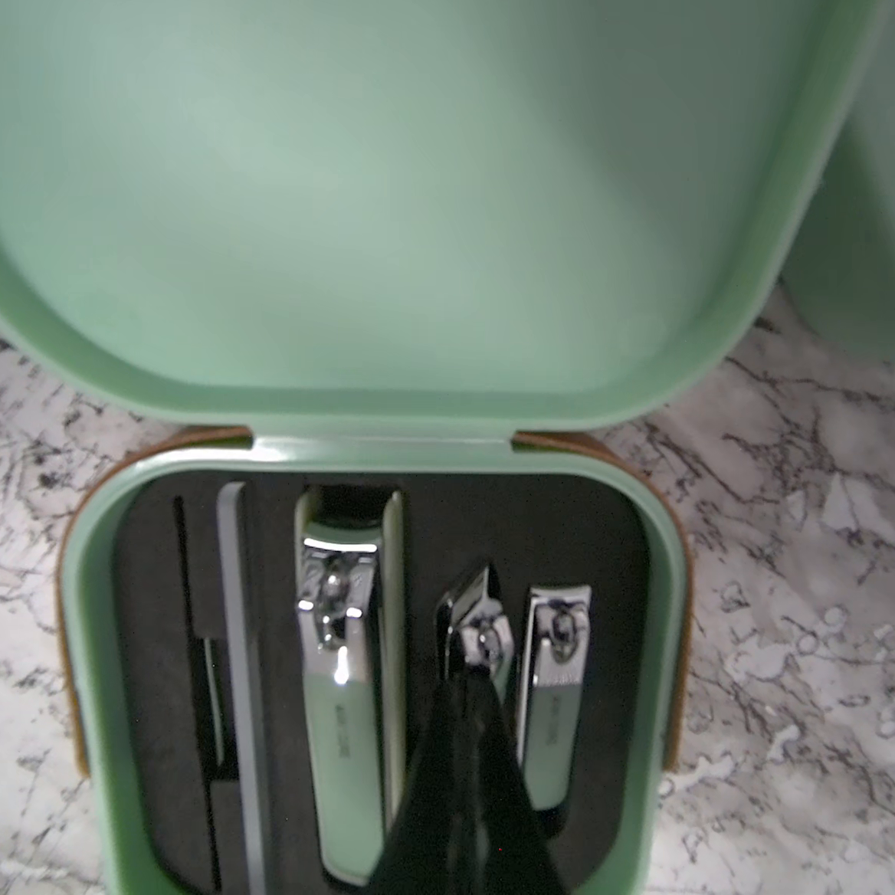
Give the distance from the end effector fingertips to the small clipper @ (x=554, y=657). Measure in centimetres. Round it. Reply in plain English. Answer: The small clipper @ (x=554, y=657) lies roughly 2cm from the fingertips.
